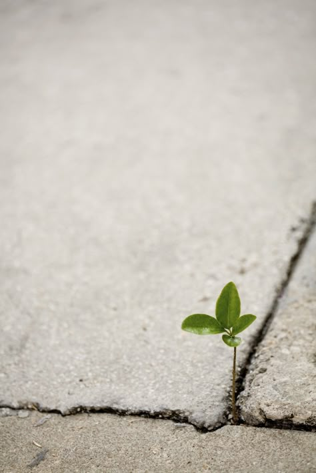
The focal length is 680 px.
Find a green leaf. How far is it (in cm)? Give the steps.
Position in the image: (228, 306)
Endpoints: (226, 328), (231, 282)
Apparent size = √((231 - 226)² + (328 - 282)²) = 46 px
Actual size ≈ 3.0 cm
Distance from the camera = focal length · actual size / apparent size = 680 · 3.0 / 46 = 44.3 cm
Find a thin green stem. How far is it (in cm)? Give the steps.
Position in the image: (234, 388)
Endpoints: (234, 346), (234, 423)
Apparent size = 423 - 346 = 77 px
Actual size ≈ 5.4 cm
Distance from the camera = focal length · actual size / apparent size = 680 · 5.4 / 77 = 47.7 cm
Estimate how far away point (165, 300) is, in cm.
61.1
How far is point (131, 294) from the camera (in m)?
0.625
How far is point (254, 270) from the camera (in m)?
0.622
